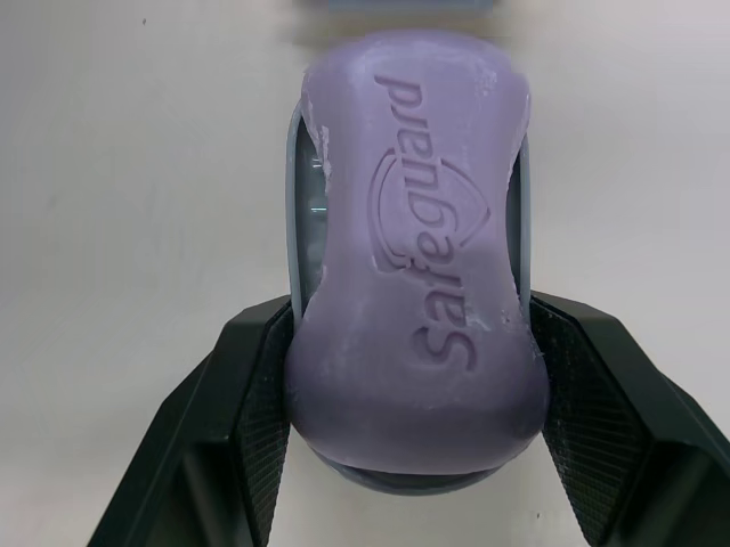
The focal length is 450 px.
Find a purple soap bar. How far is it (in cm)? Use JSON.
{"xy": [416, 375], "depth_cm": 7.0}
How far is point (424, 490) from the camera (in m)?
0.082
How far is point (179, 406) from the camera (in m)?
0.063
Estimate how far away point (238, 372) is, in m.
0.067
